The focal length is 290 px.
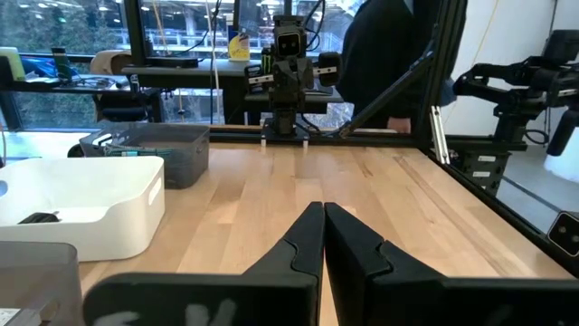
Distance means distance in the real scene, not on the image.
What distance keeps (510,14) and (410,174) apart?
2555 mm

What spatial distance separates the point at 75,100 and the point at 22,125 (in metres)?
0.60

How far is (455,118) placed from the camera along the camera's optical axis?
2542mm

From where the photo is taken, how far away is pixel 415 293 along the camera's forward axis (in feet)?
0.14

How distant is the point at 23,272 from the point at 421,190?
547 millimetres

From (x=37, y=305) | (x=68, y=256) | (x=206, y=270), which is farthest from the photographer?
(x=206, y=270)

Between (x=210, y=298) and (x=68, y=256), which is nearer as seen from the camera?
(x=210, y=298)

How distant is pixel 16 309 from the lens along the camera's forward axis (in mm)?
262

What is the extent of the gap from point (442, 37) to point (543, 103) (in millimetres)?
296

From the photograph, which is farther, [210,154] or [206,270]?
[210,154]

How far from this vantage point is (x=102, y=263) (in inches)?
13.06

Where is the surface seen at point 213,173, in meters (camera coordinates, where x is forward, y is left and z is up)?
(0.572, 0.154, -0.014)

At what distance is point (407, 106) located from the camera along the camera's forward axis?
770 mm

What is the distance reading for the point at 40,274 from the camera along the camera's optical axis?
24.7 centimetres

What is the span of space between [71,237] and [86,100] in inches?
128.50

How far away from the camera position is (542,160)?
288.1cm

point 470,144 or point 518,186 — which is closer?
point 470,144

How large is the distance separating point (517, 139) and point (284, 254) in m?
0.92

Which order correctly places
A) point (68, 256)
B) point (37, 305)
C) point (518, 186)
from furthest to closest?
point (518, 186), point (68, 256), point (37, 305)

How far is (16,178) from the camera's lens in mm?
382

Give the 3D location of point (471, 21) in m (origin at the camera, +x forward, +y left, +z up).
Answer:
(2.268, -1.406, 1.134)

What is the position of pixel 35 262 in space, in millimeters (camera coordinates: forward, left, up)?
(242, 214, -80)

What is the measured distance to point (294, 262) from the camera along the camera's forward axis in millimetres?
63
